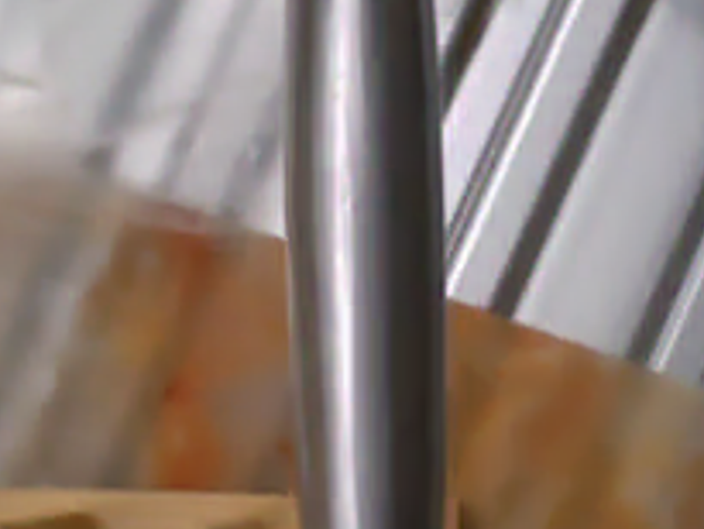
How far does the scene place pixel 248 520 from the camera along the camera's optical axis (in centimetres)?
38.8

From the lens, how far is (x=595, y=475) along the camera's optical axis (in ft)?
1.288

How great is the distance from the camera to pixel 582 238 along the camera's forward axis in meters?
0.404

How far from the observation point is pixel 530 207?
406 mm

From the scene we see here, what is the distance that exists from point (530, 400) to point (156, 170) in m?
0.115

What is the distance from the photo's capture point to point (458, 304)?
40.3 centimetres

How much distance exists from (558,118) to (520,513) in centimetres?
10.4

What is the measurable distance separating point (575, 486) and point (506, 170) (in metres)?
0.085

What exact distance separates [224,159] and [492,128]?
71mm

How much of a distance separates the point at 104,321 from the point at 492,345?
101mm

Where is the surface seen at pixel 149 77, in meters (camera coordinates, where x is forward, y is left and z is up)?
(0.415, 0.053, 0.049)

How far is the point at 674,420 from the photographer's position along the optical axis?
0.394 meters

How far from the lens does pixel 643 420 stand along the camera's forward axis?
39.5 centimetres

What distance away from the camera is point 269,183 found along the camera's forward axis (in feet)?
1.343

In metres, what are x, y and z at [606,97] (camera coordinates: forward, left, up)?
(0.410, -0.067, 0.044)

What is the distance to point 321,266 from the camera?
0.154 m

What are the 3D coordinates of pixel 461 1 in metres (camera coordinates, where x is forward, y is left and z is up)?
(0.416, -0.029, 0.069)
